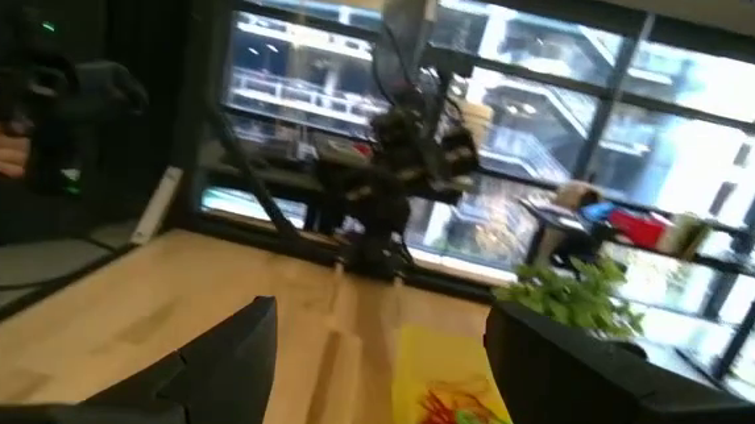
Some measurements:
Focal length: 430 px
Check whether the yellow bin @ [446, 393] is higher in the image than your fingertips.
No.
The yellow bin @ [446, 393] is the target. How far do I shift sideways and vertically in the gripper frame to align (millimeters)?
Shift 101 millimeters to the right and 271 millimeters down.
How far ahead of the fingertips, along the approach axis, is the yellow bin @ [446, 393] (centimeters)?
The yellow bin @ [446, 393]: 28.8 centimeters.
